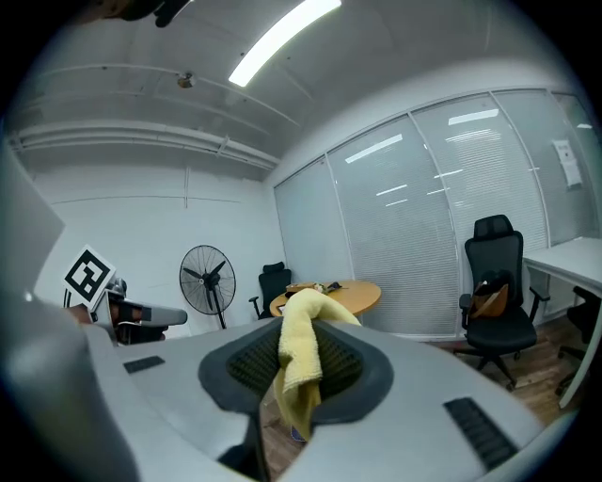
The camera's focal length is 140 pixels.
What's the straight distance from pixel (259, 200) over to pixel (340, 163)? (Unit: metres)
1.41 m
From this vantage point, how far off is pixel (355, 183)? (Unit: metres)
It's roughly 1.41 m from the lens.
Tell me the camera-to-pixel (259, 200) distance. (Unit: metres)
I'd say 2.26 m.
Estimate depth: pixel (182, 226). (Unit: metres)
I'd estimate 1.44 m.
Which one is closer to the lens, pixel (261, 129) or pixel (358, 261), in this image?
pixel (358, 261)
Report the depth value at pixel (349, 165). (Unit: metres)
Depth: 1.43 m.
